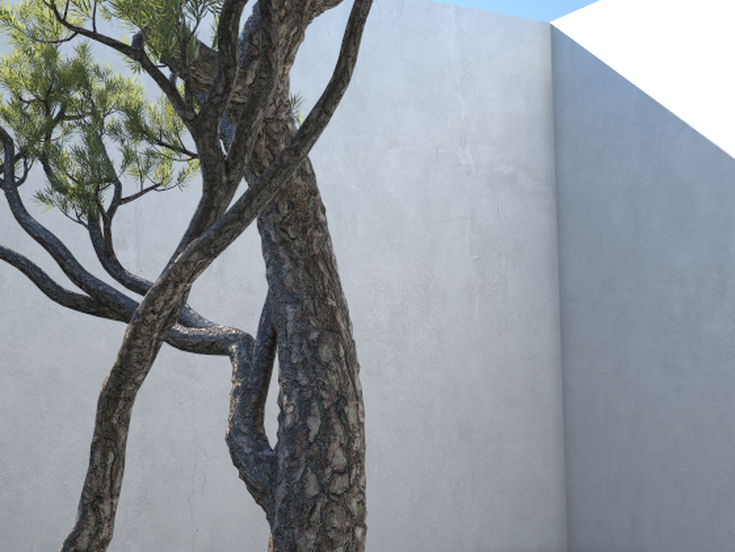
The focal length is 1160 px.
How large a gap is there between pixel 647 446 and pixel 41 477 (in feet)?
9.14

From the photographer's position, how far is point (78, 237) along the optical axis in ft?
15.4

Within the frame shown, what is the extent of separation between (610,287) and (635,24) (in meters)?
1.25

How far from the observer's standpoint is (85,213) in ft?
7.79

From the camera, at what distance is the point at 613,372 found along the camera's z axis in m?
5.70

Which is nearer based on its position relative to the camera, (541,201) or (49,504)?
(49,504)

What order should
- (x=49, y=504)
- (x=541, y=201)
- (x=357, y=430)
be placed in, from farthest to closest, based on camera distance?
(x=541, y=201), (x=49, y=504), (x=357, y=430)

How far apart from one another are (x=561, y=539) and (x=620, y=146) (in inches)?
77.9

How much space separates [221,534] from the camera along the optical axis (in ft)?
16.0

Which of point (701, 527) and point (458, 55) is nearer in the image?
point (701, 527)

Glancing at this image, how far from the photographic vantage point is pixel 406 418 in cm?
546

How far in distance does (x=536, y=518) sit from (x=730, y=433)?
116cm

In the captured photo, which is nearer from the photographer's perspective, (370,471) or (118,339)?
(118,339)

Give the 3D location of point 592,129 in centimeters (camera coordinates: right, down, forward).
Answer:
(112, -72, 590)

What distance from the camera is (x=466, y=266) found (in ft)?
18.9

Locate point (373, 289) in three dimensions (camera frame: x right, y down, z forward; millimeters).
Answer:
(27, 66, 5441)

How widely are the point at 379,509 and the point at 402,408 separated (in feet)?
1.59

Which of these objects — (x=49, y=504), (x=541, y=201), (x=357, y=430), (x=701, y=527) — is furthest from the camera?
(x=541, y=201)

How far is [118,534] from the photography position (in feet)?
15.2

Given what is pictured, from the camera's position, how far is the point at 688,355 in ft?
17.4

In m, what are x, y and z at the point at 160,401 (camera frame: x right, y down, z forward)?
(-0.87, 0.52, 4.81)

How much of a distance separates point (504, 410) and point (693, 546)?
1.10 meters

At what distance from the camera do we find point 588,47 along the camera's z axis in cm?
595
